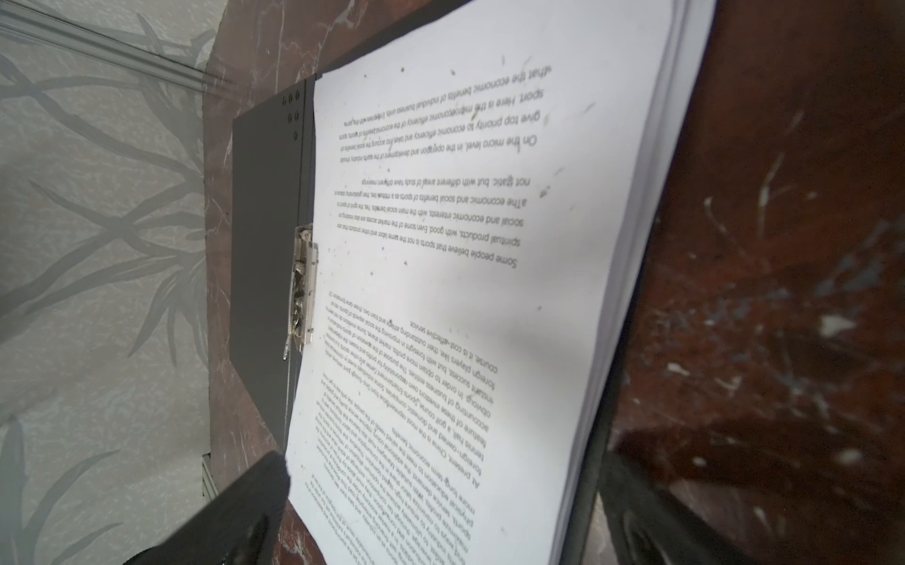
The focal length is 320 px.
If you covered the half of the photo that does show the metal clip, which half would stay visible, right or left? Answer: right
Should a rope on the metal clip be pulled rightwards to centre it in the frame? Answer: yes
